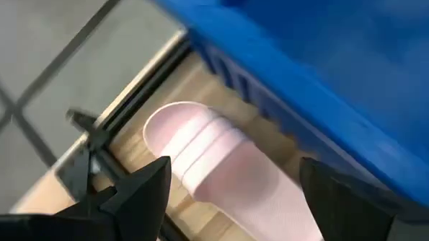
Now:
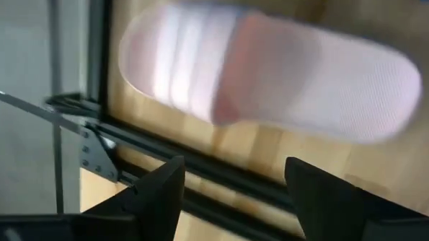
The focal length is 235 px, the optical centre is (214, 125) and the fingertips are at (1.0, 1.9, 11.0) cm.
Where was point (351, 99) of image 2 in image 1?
[284, 221]
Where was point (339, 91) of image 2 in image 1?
[279, 214]
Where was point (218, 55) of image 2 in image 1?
[220, 156]
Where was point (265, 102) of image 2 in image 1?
[228, 199]
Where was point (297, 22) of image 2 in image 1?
[270, 159]
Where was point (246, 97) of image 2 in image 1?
[220, 188]
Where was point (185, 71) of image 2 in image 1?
[193, 152]
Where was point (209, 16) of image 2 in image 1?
[227, 130]
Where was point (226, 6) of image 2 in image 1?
[237, 129]
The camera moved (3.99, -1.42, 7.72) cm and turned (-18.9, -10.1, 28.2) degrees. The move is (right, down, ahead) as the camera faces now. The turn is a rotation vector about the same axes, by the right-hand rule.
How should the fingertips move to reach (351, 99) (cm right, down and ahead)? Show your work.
Match in image 1: (284, 221)
Lens distortion: small
Corrected for the turn = (284, 221) rotated by (18.9, 10.1, -28.2) degrees = (346, 91)
Parallax in y = 91 - 99 = -8 px, too small to triangulate
Depth by eye ≈ 18.4 cm
Right of the camera = (x - centre x) * depth / focal length = (351 - 214) * 18.4 / 235 = 10.7 cm
Down from the camera = (y - centre y) * depth / focal length = (99 - 125) * 18.4 / 235 = -2.0 cm
From the fingertips = (right, down, depth) - fingertips = (10.7, -2.0, 18.4) - (1.0, 1.9, 11.0) = (9.7, -3.9, 7.4) cm
Is that point where the fingertips would close? no
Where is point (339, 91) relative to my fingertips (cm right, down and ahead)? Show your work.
Match in image 1: (279, 214)
Lens distortion: small
Corrected for the turn = (279, 214) rotated by (18.9, 10.1, -28.2) degrees = (339, 87)
Parallax in y = 87 - 91 = -4 px, too small to triangulate
Depth by eye ≈ 18.5 cm
Right of the camera ≈ 10.0 cm
Down from the camera ≈ -2.7 cm
From the fingertips = (right, down, depth) - fingertips = (10.0, -2.7, 18.5) - (1.0, 1.9, 11.0) = (9.0, -4.6, 7.5) cm
Is that point where the fingertips would close? no
